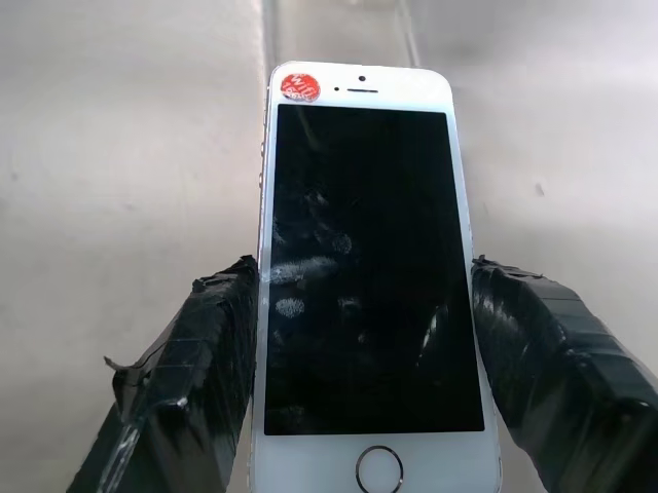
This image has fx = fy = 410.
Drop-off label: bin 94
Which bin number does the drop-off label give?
The drop-off label says bin 94.
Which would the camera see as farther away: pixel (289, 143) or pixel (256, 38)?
pixel (256, 38)
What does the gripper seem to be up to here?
Gripping a phone
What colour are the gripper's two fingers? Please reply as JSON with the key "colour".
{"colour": "black"}
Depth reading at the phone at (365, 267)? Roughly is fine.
about 99 mm
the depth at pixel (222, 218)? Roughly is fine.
about 120 mm
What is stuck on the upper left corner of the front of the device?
A round red sticker
